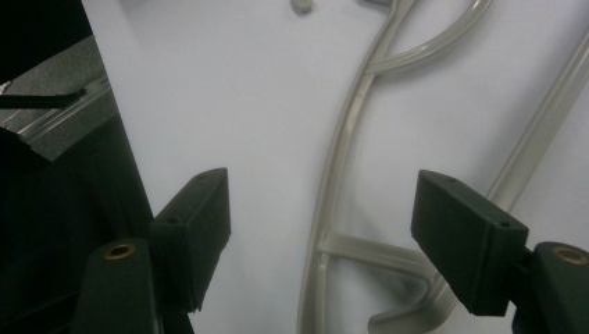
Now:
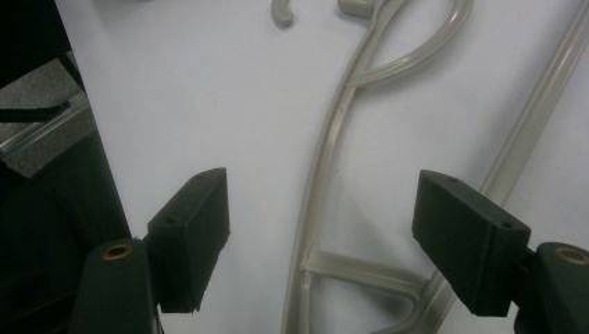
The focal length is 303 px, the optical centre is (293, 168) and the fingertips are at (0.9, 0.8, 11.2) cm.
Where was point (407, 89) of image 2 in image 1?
[426, 77]
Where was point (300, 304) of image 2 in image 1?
[317, 283]
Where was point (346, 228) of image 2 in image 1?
[362, 212]
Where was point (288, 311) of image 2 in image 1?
[304, 289]
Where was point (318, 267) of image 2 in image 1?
[335, 249]
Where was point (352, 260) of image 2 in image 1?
[367, 243]
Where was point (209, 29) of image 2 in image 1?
[228, 16]
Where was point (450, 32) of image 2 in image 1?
[472, 19]
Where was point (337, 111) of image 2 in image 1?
[355, 98]
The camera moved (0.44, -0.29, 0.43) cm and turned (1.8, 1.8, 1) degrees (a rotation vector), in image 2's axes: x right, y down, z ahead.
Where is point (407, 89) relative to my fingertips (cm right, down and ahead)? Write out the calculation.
Same point in image 1: (426, 77)
Lens distortion: small
With the camera's turn undone = (426, 77) rotated by (-1.8, -1.8, -1) degrees = (412, 86)
Parallax in x = 412 - 407 = 5 px, too small to triangulate
Depth ≈ 17.2 cm
Right of the camera = (x - centre x) · depth / focal length = (407 - 293) · 17.2 / 303 = 6.5 cm
Down from the camera = (y - centre y) · depth / focal length = (89 - 168) · 17.2 / 303 = -4.5 cm
From the fingertips = (right, down, depth) - fingertips = (6.5, -4.5, 17.2) - (0.9, 0.8, 11.2) = (5.6, -5.3, 6.0) cm
If I closed now, would that point be between the fingertips? no
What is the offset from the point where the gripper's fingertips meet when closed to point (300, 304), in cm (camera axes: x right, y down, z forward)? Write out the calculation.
Same point in image 1: (317, 283)
Lens distortion: small
With the camera's turn undone = (317, 283) rotated by (-1.8, -1.8, -1) degrees = (310, 293)
Parallax in y = 293 - 304 = -11 px
Pixels from centre = 293 - 168 = 125 px
Depth = (focal length · move down - pixels from centre · move ahead) / parallax = (303 · (-0.29) - 125 · 0.43) / (-11) = (-87.87 - 53.75) / (-11) = -141.62 / (-11) = 12.9 cm
Right of the camera = (x - centre x) · depth / focal length = (300 - 293) · 12.9 / 303 = 0.3 cm
Down from the camera = (y - centre y) · depth / focal length = (304 - 168) · 12.9 / 303 = 5.8 cm
From the fingertips = (right, down, depth) - fingertips = (0.3, 5.8, 12.9) - (0.9, 0.8, 11.2) = (-0.6, 5.0, 1.7) cm
If I closed now, would that point be between the fingertips? no
